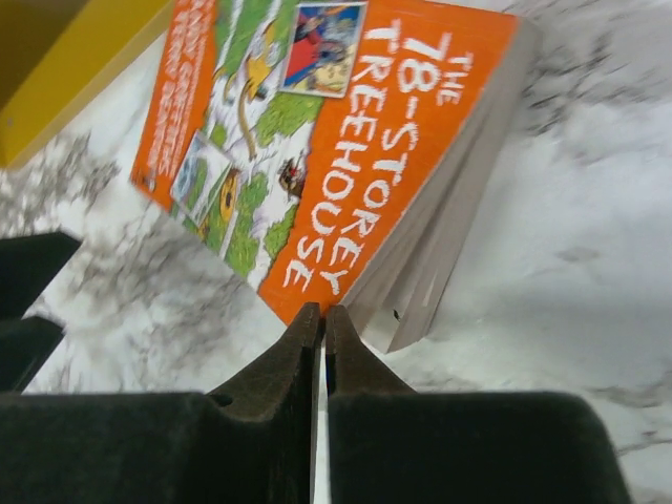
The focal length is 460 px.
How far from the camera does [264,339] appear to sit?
268 millimetres

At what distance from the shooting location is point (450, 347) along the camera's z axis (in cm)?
19.5

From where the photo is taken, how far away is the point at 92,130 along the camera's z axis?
37.5 centimetres

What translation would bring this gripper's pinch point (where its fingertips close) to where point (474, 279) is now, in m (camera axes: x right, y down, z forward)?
(0.061, -0.008, 0.038)

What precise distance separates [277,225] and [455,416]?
0.542ft

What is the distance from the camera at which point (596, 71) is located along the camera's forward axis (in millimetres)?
153

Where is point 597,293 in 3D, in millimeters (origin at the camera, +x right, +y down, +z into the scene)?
(93, 15, 159)

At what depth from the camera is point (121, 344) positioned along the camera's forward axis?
0.375 meters

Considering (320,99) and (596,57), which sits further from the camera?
(320,99)

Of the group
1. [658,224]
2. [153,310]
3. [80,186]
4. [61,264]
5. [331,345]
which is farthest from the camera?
[80,186]

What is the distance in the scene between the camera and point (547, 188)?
0.166 meters

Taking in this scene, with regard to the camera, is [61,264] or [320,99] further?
[61,264]

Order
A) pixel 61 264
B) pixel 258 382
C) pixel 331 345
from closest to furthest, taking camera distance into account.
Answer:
pixel 258 382 < pixel 331 345 < pixel 61 264

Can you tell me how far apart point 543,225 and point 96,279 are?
364mm

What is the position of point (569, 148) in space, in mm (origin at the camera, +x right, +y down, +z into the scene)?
(84, -37, 161)

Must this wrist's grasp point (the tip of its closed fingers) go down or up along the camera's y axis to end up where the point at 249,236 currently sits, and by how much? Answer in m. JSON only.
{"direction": "up", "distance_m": 0.026}

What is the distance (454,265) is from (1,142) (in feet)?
1.631

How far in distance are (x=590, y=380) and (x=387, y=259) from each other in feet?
0.282

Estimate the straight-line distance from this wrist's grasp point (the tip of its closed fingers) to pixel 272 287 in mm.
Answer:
44

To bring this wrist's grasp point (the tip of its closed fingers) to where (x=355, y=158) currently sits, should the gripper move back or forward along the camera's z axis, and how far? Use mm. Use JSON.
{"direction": "forward", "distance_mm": 24}

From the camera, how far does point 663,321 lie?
5.80 inches

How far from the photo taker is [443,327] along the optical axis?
0.197 meters

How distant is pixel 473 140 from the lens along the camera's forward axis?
0.528ft

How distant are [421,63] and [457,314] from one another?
101 millimetres

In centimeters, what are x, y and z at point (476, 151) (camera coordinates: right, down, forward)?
(5.1, -3.7, 16.6)

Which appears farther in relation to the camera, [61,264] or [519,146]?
[61,264]

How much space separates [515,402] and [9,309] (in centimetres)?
29.4
